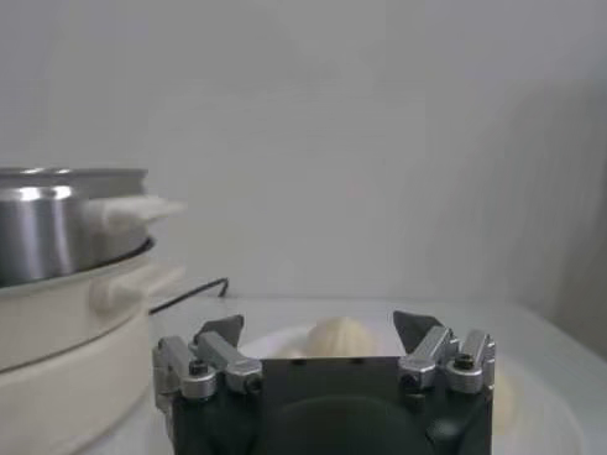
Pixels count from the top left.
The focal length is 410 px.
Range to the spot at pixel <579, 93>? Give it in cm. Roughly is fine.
64 centimetres
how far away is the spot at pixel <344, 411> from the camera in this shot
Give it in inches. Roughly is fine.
5 inches
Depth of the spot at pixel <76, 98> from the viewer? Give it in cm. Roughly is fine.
68 centimetres
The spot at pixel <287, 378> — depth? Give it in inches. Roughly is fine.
6 inches
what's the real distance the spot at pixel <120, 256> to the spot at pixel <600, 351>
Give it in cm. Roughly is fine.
78 centimetres
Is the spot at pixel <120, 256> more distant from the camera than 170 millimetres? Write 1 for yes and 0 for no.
1
